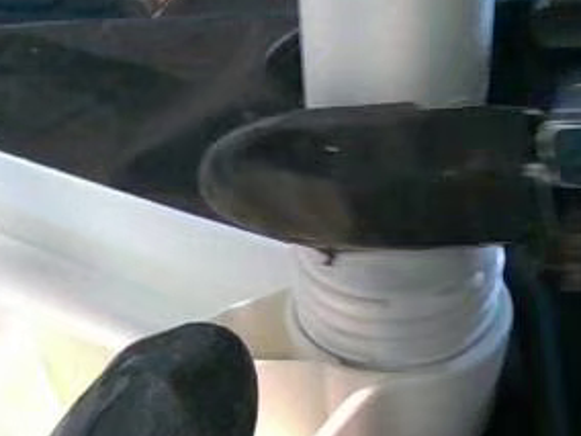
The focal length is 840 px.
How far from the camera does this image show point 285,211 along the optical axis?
0.516 feet

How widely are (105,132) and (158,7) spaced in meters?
0.13

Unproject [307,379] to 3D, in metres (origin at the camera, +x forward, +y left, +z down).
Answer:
(0.188, -0.004, 0.037)

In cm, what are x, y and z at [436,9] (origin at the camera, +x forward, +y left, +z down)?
(14.8, -2.6, -3.7)

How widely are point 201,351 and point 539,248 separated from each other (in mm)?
74

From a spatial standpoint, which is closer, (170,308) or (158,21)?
(170,308)

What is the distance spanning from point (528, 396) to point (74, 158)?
0.582 ft

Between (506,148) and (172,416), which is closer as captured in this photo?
(172,416)

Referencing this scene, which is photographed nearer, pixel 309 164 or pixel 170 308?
pixel 309 164

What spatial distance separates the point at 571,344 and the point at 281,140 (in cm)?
9.1

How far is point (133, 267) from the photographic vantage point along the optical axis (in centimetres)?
24.4

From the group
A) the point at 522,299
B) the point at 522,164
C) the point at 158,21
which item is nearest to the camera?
the point at 522,164

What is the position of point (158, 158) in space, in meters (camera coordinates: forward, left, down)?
(0.290, 0.044, -0.019)

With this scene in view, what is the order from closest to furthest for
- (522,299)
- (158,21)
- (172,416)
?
(172,416)
(522,299)
(158,21)

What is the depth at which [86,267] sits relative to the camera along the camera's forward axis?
25.3cm

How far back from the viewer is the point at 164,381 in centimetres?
8.0

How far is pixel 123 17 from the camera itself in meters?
0.42

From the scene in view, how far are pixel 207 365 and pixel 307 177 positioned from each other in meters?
0.07

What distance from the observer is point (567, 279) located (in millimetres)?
141

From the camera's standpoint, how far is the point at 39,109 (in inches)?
13.12

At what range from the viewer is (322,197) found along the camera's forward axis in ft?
0.49

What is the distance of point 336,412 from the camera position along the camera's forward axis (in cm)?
17.4

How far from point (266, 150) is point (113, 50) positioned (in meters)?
0.24
